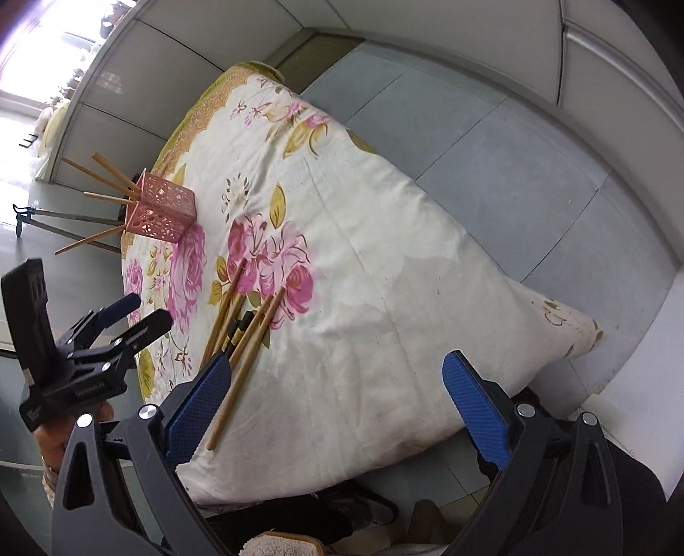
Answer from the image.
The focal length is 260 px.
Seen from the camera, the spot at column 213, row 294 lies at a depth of 0.296 metres.
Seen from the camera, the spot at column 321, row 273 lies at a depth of 0.213 metres.
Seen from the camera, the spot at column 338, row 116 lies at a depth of 0.664 metres.
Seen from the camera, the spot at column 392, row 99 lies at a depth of 0.579 metres.
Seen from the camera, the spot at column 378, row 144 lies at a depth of 0.582 metres.
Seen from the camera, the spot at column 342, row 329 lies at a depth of 0.195 metres.
